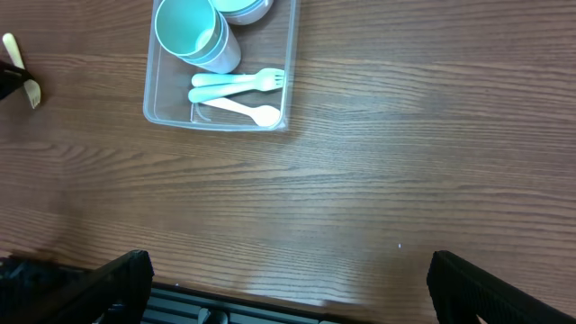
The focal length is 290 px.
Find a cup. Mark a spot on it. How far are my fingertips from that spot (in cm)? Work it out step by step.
Where the fingertips would meet: pixel (284, 268), depth ≈ 9.5 cm
Cup: pixel (194, 36), depth ≈ 38.6 cm
Ahead = object depth - fingertip depth = 38.6 - 9.5 = 29.1 cm
Right of the fingertips ≈ -12.0 cm
Down from the fingertips ≈ -20.0 cm
Distance = sqrt(ahead^2 + right^2 + down^2) = sqrt(29.1^2 + (-12.0)^2 + (-20.0)^2) = 37.3 cm
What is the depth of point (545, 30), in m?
0.376
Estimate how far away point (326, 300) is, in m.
0.412
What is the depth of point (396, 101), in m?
0.407
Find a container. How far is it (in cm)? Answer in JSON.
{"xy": [266, 39], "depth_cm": 44.6}
